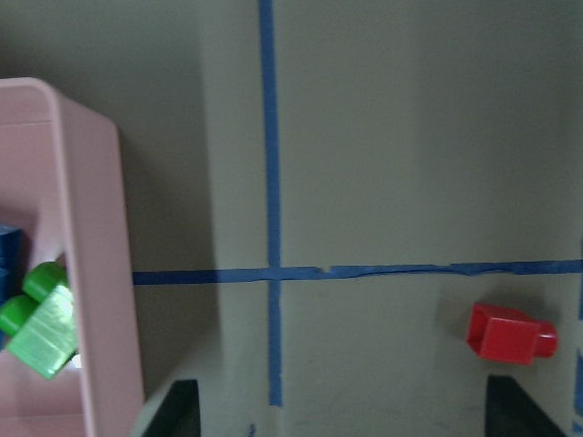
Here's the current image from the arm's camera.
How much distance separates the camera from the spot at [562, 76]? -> That's 32.2 cm.
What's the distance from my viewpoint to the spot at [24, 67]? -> The spot at [24, 67] sits about 32.6 cm away.
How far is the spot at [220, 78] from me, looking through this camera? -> The depth is 32.6 cm.
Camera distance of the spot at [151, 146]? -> It's roughly 33.3 cm from the lens.
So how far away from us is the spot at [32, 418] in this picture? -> Depth: 36.0 cm.
